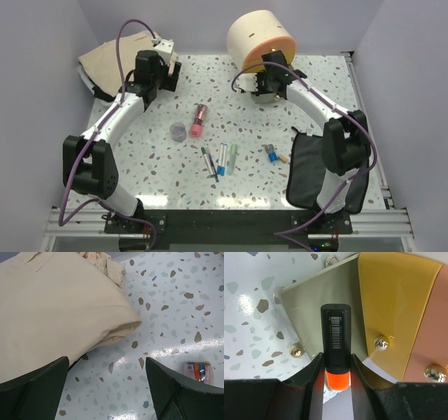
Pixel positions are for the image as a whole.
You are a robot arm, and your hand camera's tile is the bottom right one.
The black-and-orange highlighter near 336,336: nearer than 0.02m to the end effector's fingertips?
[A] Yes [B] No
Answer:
[B]
